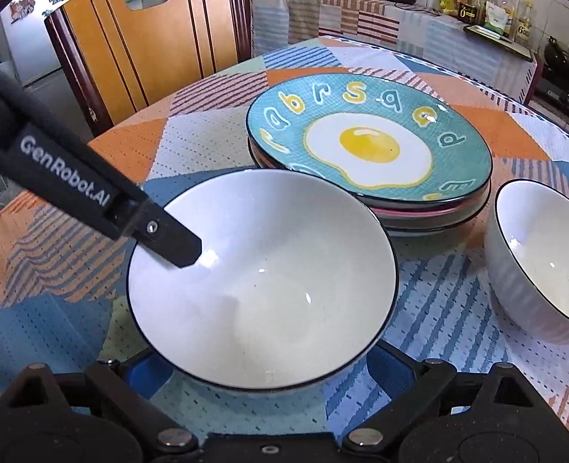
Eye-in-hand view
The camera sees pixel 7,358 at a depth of 0.147 m.
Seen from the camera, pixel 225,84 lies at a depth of 0.409 m.
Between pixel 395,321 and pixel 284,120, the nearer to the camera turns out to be pixel 395,321.
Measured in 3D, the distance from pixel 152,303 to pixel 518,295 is 0.184 m.
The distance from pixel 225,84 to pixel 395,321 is 0.374 m.
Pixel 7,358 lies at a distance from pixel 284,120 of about 0.289 m.
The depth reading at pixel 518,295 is 0.139 m.
